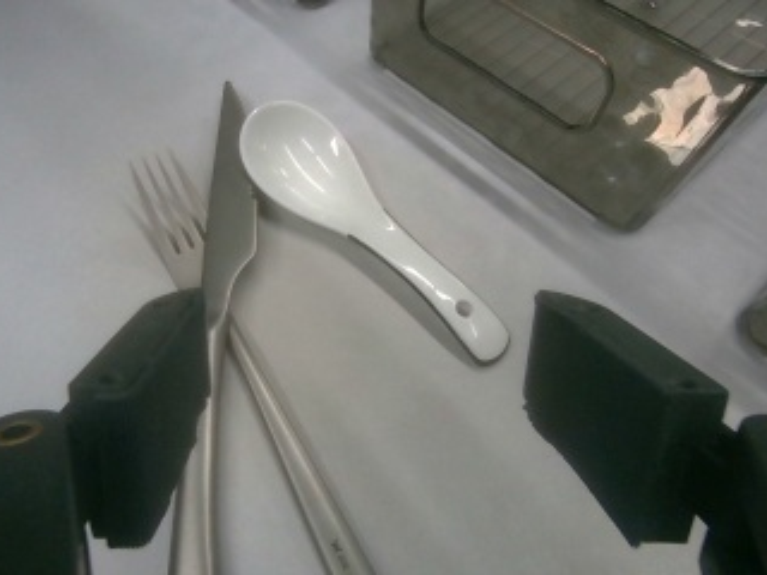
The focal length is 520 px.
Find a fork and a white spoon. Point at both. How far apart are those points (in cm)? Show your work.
Fork: pixel (171, 197), depth ≈ 22.3 cm
White spoon: pixel (298, 156), depth ≈ 21.4 cm
Gap across the image ≈ 5.7 cm
Depth gap = 22.3 − 21.4 = 0.9 cm
Distance = √(gap across the image² + depth gap²) = √(5.7² + 0.9²) = 5.8 cm
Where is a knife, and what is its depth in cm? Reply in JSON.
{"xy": [231, 233], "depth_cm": 20.0}
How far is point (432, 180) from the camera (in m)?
0.221
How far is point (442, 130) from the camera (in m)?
0.235
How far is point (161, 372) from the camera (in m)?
0.075
